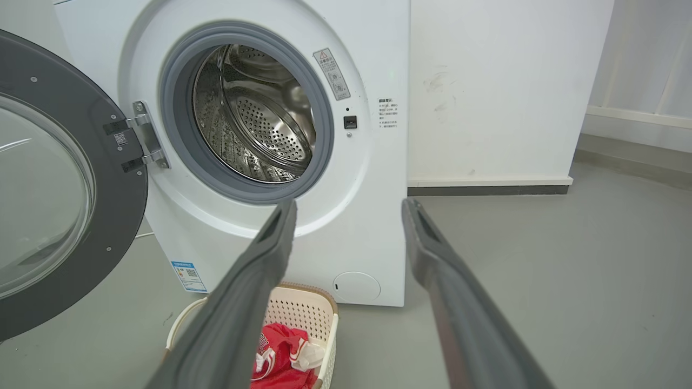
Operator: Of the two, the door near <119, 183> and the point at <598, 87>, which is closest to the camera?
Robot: the door near <119, 183>
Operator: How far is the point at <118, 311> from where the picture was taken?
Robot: 75.2 cm
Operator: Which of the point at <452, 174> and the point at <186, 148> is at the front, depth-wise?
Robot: the point at <186, 148>
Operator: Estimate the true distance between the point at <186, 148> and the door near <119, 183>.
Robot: 13.5 cm
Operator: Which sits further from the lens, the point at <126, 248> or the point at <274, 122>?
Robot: the point at <274, 122>
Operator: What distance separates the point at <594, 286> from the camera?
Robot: 66.4 cm
